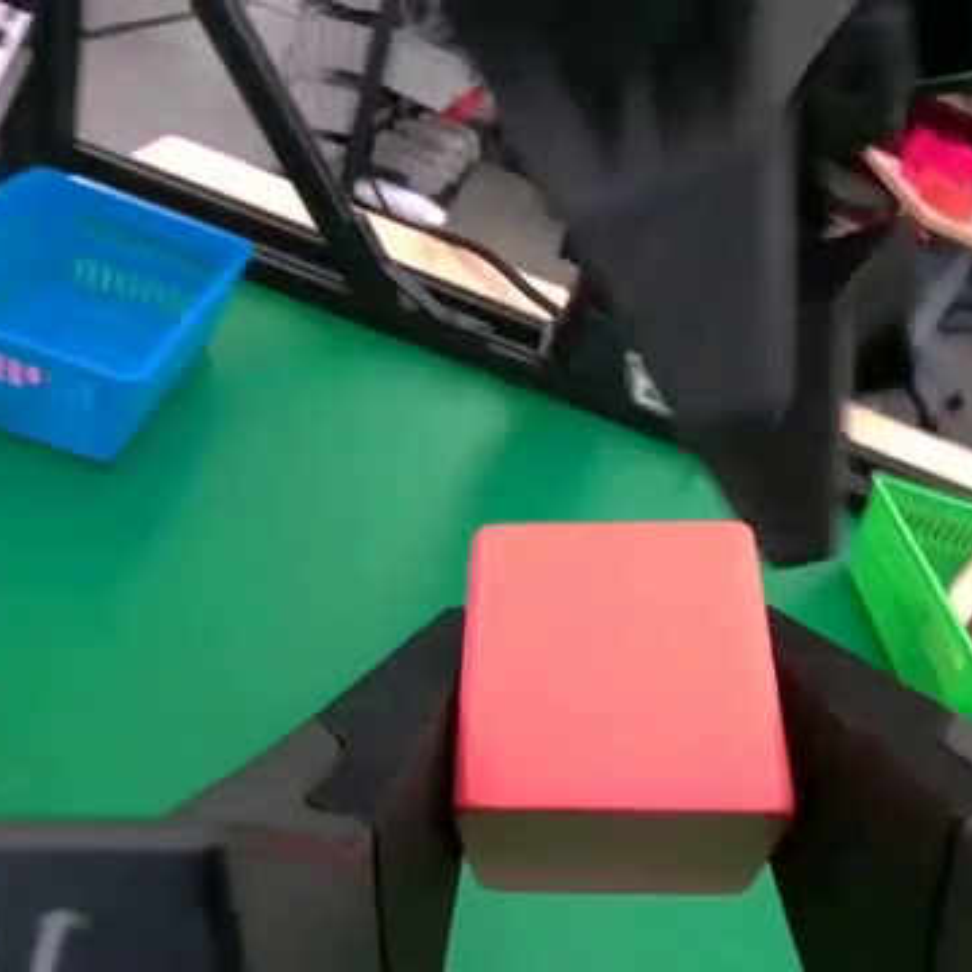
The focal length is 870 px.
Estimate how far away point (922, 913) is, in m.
0.06
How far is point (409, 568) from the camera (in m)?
0.38
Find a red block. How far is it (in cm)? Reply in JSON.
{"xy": [619, 673], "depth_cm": 8.6}
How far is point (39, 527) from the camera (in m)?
0.33
